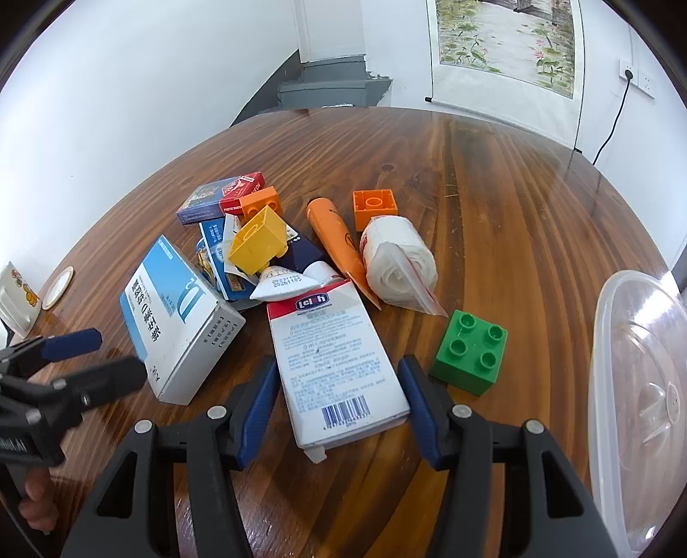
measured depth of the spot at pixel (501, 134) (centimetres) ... 39.9
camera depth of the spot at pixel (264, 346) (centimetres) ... 14.7
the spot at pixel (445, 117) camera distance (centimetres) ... 47.5
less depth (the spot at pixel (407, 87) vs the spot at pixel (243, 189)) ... spot at pixel (243, 189)
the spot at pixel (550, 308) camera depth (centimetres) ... 13.9
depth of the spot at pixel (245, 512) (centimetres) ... 8.7
